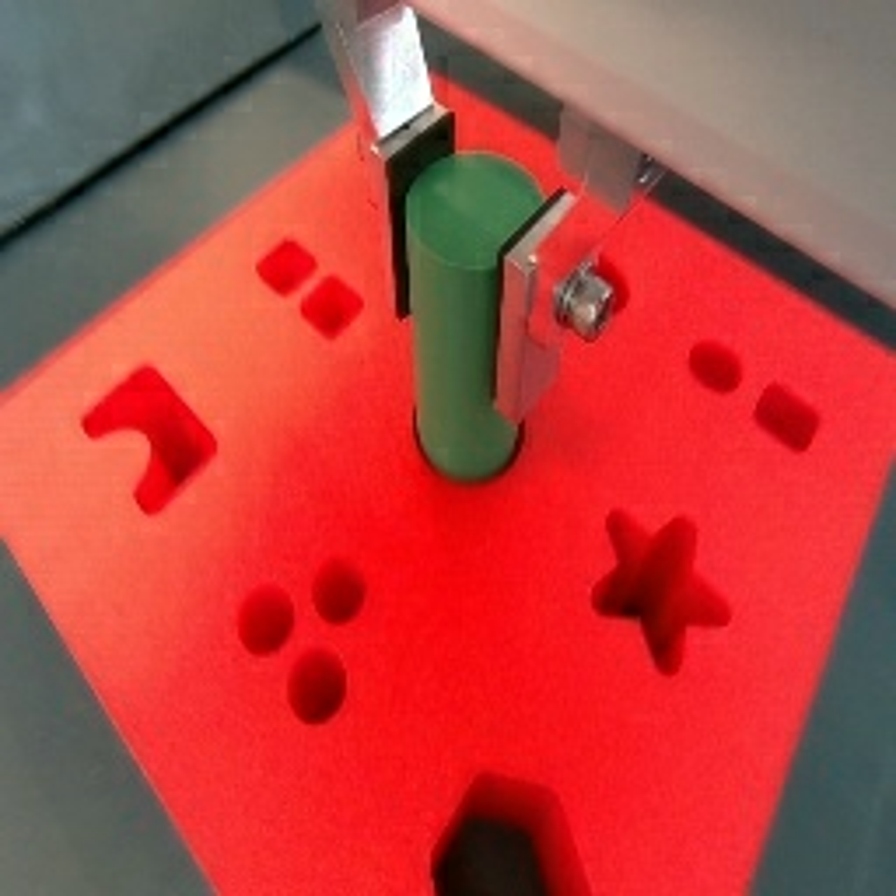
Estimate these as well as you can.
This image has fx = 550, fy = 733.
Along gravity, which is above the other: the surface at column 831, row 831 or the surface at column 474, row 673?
The surface at column 474, row 673.

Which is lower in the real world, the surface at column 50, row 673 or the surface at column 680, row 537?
The surface at column 50, row 673.

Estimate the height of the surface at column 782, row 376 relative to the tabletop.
Approximately 4.8 centimeters.

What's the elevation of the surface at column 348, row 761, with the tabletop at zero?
Approximately 5.1 centimeters.

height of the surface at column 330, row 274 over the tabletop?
Approximately 4.8 centimeters.

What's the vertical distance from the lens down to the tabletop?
Approximately 19.0 centimeters.

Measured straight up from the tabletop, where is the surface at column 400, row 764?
Approximately 5.1 centimeters.

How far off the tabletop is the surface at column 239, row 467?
Approximately 5.0 centimeters.

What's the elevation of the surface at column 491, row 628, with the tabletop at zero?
Approximately 5.0 centimeters.

